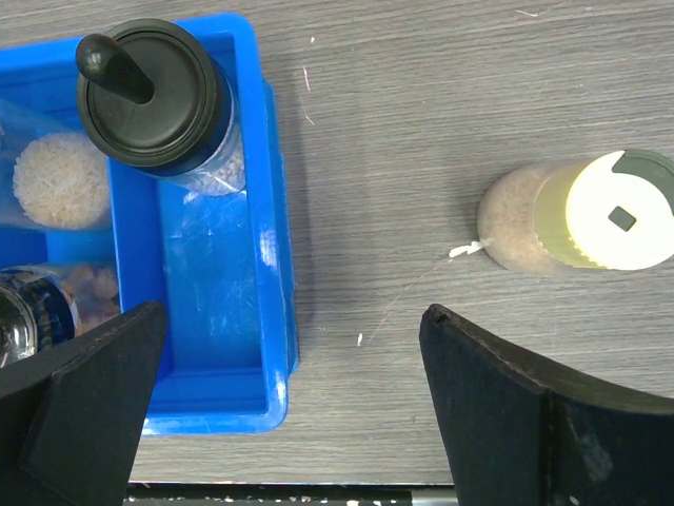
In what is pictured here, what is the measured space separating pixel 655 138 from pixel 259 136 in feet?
0.780

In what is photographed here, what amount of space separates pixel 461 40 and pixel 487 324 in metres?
0.177

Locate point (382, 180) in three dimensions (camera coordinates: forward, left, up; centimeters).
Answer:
(29.3, -2.8, 4.6)

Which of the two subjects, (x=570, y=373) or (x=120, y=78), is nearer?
(x=570, y=373)

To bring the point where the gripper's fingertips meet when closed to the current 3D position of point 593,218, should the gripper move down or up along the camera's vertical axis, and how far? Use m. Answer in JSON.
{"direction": "up", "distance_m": 0.033}

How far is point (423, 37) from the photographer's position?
0.952 ft

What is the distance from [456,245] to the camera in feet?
0.960

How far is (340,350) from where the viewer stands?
297mm

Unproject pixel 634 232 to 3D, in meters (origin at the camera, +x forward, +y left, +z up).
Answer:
(0.183, -0.113, 0.008)

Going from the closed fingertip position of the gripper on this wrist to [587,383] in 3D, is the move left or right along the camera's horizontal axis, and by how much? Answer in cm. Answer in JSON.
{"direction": "right", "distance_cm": 6.1}

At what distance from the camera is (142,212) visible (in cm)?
27.0

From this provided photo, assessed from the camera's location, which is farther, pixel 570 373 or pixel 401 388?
pixel 401 388

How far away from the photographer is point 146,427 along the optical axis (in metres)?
0.212

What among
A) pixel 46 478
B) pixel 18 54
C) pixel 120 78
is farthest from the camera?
pixel 18 54

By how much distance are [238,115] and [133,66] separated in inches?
2.37

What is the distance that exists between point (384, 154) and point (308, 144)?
0.162 feet

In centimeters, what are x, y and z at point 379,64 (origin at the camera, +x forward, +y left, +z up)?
(29.2, -2.6, 11.9)

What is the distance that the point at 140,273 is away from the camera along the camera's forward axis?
0.856 ft

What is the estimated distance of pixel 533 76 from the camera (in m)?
0.288

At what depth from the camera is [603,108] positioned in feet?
0.942

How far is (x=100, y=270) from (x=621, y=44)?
1.105 ft

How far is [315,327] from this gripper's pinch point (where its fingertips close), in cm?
15.2

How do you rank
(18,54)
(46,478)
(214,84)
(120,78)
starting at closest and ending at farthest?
(46,478) → (120,78) → (214,84) → (18,54)

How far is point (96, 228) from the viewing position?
27.5 cm

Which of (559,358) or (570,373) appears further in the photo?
(559,358)

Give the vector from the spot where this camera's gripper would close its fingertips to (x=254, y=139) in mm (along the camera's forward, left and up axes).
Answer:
(63, 23, 73)
